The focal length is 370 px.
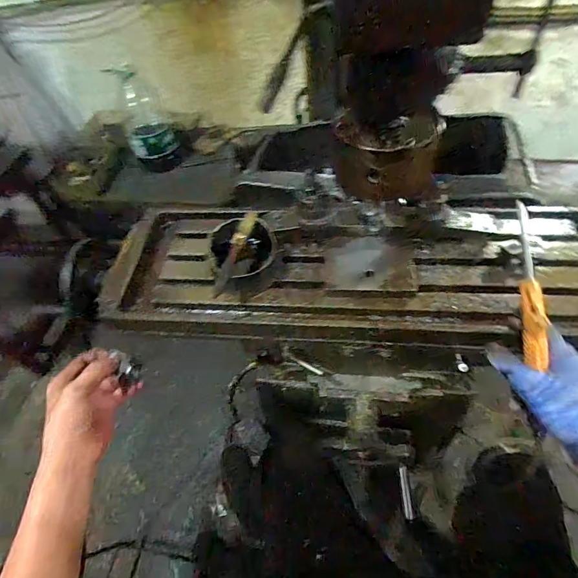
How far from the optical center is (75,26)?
182.3 centimetres

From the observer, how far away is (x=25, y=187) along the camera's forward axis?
1516 mm

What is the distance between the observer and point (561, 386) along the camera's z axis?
352mm

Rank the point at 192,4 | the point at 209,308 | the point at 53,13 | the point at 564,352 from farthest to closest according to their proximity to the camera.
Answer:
the point at 53,13 → the point at 192,4 → the point at 209,308 → the point at 564,352

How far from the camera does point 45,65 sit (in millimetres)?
1781

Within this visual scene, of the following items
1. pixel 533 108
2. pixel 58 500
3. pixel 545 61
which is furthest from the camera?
pixel 533 108

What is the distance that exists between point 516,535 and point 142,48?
162.1 centimetres

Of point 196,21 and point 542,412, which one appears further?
point 196,21

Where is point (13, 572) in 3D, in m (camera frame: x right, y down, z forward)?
(-0.216, 0.222, 0.286)

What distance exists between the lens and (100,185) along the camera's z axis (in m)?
1.643

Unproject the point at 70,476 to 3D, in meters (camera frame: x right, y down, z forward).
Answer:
(-0.202, 0.173, 0.337)

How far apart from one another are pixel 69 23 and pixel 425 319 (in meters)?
2.279

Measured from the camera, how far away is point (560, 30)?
128.6 centimetres

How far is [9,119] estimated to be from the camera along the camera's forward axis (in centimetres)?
165.4

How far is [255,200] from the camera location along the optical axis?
76.1cm

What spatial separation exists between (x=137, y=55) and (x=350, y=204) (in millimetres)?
1171

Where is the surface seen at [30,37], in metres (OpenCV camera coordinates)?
(-1.226, -1.189, 1.730)

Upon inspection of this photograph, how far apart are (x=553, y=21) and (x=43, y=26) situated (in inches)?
85.28

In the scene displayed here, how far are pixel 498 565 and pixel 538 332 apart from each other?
373 mm

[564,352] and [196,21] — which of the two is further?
[196,21]

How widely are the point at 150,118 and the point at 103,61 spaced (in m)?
0.913

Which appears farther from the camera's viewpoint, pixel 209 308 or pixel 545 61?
pixel 545 61

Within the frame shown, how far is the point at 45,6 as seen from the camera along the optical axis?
5.659ft
